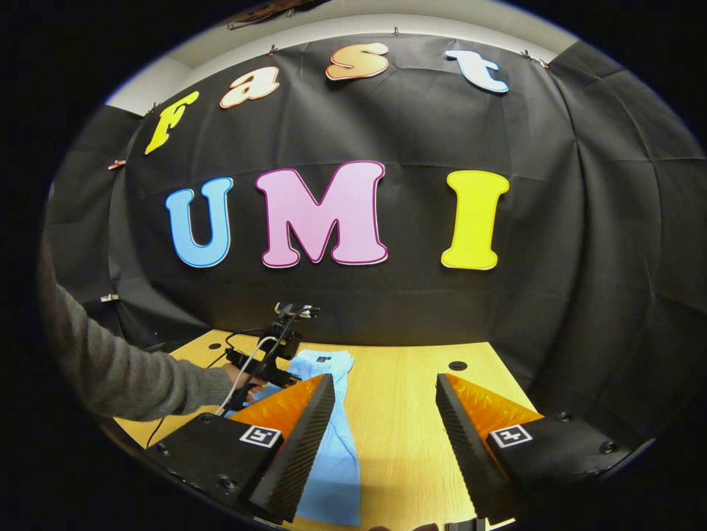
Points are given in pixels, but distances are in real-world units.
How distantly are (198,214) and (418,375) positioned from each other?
84.6 cm

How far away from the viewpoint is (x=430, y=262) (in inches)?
24.19

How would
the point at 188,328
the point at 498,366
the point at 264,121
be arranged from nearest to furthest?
the point at 498,366, the point at 264,121, the point at 188,328

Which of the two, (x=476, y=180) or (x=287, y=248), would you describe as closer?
(x=476, y=180)

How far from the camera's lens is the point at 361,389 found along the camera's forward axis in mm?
488

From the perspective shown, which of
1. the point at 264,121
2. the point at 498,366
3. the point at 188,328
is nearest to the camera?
the point at 498,366

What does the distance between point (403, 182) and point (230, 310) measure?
74.2 centimetres

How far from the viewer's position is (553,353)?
20.34 inches

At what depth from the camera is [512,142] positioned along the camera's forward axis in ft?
1.552

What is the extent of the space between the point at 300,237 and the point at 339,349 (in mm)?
420

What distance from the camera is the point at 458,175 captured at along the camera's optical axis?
53.0 centimetres

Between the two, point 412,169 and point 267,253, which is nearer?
point 412,169

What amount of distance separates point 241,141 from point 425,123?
545mm

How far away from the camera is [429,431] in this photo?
315 millimetres

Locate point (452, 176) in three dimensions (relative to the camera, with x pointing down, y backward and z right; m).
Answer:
(-0.268, -0.534, 0.251)

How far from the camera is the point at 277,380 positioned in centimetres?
36.1

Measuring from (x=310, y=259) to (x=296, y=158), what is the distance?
1.065 feet

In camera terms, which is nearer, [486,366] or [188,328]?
[486,366]

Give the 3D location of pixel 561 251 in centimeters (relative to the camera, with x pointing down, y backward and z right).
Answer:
(-5.8, -50.6, 62.9)

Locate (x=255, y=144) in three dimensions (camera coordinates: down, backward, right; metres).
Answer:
(-0.410, -0.574, -0.310)

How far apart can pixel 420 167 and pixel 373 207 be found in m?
0.177

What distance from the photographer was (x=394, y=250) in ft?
2.028

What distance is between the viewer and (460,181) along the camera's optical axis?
53.3cm
